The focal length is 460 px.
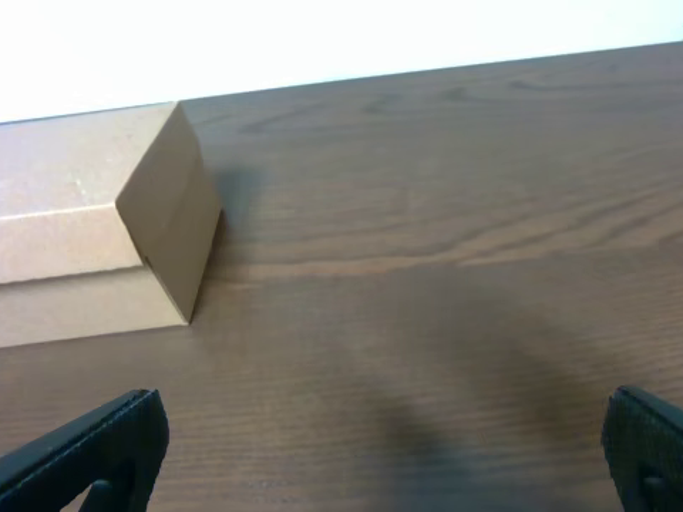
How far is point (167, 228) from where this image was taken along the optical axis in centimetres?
30.4

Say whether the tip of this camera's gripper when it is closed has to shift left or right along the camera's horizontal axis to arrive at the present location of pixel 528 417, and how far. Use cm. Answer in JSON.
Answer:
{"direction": "right", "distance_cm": 8.9}

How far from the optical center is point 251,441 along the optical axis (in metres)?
0.250

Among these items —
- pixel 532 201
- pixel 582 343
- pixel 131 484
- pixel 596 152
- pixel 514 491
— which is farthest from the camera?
pixel 596 152

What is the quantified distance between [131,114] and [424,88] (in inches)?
12.96

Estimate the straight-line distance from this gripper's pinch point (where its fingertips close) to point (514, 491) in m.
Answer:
0.154

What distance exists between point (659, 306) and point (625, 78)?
33.7 centimetres

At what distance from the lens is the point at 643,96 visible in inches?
17.75

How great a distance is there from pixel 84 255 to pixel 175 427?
0.107 meters

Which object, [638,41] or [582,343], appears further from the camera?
[638,41]

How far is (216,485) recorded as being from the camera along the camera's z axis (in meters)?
0.236

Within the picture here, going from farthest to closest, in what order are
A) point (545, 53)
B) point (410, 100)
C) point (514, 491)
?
1. point (545, 53)
2. point (410, 100)
3. point (514, 491)

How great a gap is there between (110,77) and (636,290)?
2.030ft

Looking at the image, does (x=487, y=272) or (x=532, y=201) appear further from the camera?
(x=532, y=201)

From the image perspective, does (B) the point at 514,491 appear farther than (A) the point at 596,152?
No

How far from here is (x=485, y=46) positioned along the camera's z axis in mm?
553

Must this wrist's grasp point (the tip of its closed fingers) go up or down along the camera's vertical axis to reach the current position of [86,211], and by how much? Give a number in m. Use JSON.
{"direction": "up", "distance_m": 0.058}

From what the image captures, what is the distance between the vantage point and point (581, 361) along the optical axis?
24.9 centimetres

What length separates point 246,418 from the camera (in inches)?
10.24

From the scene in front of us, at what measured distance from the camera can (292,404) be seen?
26.2 cm

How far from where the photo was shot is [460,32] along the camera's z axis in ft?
1.780

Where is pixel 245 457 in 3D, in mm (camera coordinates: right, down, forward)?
(-49, 105, 244)

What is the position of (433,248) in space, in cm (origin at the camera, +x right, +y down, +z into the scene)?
(6.8, -0.6, 33.5)

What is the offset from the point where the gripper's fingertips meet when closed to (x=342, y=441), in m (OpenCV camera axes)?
(-0.007, 0.062, 0.146)

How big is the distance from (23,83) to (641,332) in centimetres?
71.3

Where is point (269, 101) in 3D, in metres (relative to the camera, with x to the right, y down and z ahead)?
(-0.086, -0.188, 0.568)

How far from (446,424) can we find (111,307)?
0.217 m
